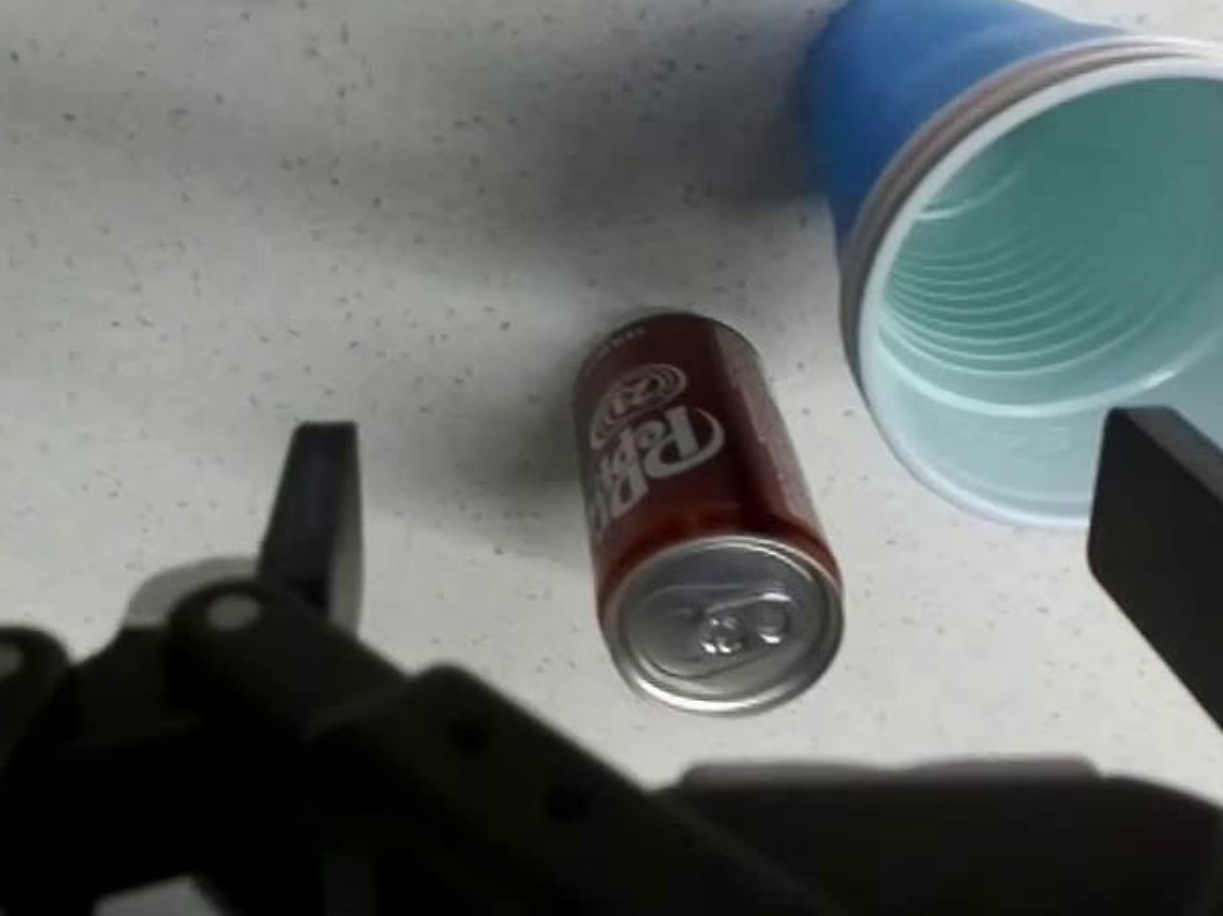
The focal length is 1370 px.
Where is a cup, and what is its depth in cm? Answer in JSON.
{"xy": [1104, 197], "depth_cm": 30.8}
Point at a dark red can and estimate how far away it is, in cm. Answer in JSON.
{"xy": [712, 559], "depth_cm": 30.8}
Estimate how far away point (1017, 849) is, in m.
0.089
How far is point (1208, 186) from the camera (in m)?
0.270
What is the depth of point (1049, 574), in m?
0.434
